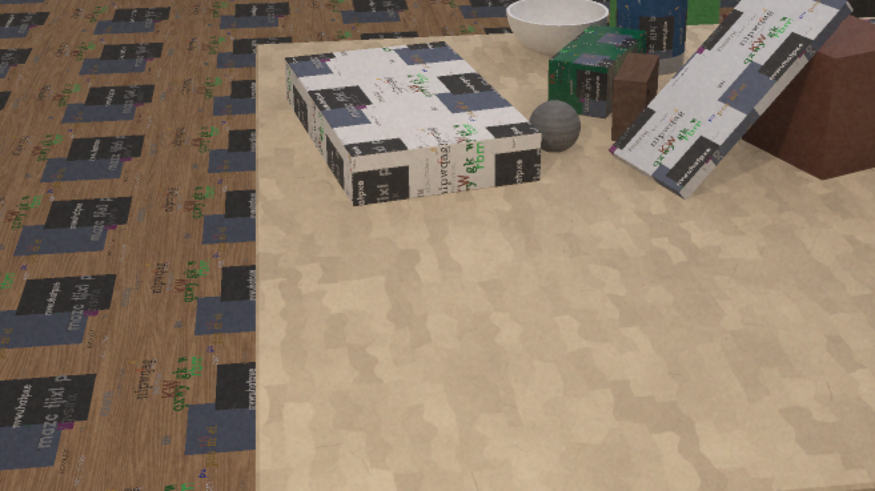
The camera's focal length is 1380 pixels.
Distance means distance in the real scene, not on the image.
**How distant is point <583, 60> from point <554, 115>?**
Around 4.0 inches.

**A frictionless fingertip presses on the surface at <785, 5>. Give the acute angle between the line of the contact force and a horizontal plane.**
Around 49 degrees.

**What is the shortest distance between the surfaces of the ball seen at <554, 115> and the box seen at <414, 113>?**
Around 0.5 inches.

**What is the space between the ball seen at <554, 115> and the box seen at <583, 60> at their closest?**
Around 2.4 inches.

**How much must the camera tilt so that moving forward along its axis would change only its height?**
Around 64 degrees.

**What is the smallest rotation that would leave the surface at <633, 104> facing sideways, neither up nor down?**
Around 0 degrees.

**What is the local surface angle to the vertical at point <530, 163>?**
Around 0 degrees.

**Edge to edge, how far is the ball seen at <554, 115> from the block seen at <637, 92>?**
Around 1.2 inches.

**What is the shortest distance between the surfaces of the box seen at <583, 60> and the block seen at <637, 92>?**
Around 0.3 inches.

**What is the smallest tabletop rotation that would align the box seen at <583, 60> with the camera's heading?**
Around 25 degrees.

